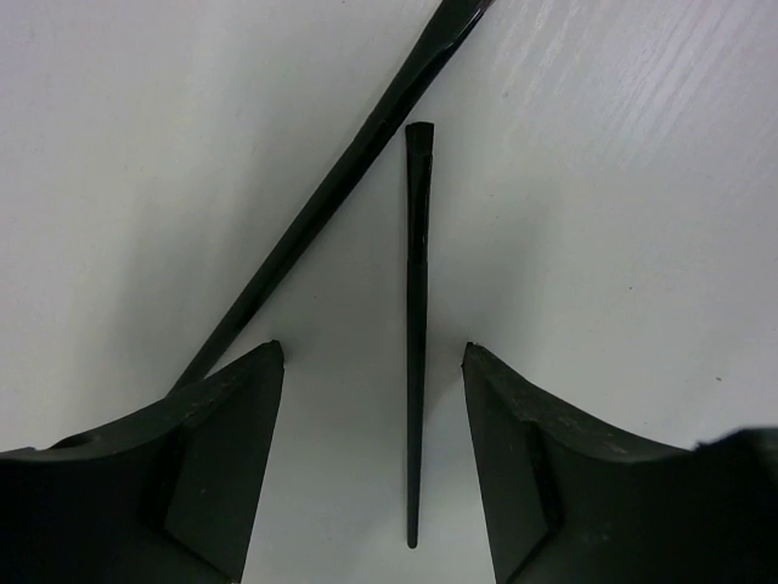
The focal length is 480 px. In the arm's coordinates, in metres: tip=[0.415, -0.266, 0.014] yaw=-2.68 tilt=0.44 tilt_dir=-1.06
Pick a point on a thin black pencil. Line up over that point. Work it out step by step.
Thin black pencil: at (419, 134)
Going straight down, the gripper lands at: (372, 349)
Error right in the image ≈ 0.013 m
Error up in the image ≈ 0.065 m
Image right, in the arm's axes = (cos(yaw), sin(yaw)) = (cos(-2.68), sin(-2.68)) = (-0.895, -0.445)
Image up, in the arm's axes = (-sin(yaw), cos(yaw)) = (0.445, -0.895)
Move = error right × image right + error up × image up = 0.013 × (-0.895, -0.445) + 0.065 × (0.445, -0.895) = (0.017, -0.064) m
Goal = tip + move = (0.415, -0.266) + (0.017, -0.064) = (0.432, -0.330) m
Length of the move = √(0.017² + (-0.064)²) = 0.066 m
Already lined up (within 0.02 m)? 0.066 ≥ 0.02, so no
